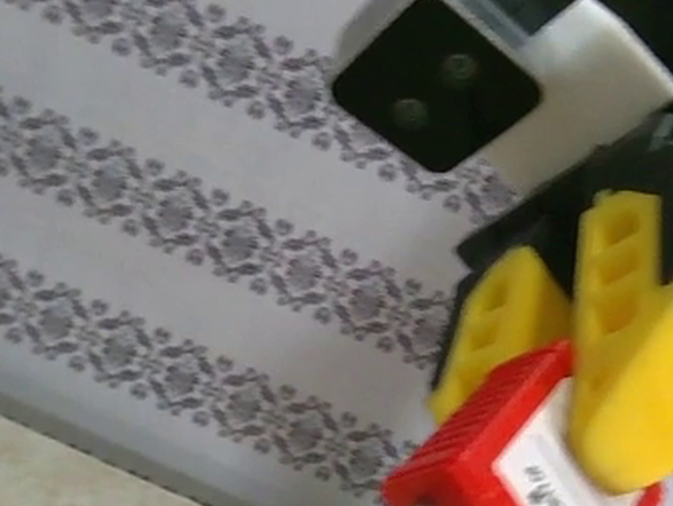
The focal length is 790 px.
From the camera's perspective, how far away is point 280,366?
69.3 cm

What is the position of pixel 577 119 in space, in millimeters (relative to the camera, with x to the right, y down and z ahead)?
(62, -34, 203)

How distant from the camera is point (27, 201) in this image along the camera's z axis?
2.279ft

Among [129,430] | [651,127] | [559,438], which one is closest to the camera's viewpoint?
[559,438]

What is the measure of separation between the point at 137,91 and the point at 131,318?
192mm

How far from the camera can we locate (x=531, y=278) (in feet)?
0.593

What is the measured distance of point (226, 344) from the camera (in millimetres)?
695

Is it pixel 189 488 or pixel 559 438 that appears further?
pixel 189 488

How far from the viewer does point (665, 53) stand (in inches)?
9.39

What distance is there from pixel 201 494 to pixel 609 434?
0.605m

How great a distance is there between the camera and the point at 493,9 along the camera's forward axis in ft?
0.595

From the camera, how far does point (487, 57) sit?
183 mm

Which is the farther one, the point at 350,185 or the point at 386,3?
the point at 350,185

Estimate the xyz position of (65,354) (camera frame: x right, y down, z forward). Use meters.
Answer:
(-0.238, 0.091, 0.709)

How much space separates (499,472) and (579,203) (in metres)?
0.091

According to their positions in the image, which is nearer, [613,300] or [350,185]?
[613,300]

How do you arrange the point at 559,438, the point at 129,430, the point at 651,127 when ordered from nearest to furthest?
the point at 559,438
the point at 651,127
the point at 129,430

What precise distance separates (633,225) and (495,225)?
0.054m

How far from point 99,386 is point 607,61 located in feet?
1.998

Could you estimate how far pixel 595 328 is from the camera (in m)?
0.148

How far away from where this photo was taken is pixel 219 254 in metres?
0.686

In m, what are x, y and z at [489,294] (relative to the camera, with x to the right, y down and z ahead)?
(0.037, 0.010, 0.189)

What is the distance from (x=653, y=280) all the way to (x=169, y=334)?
596mm
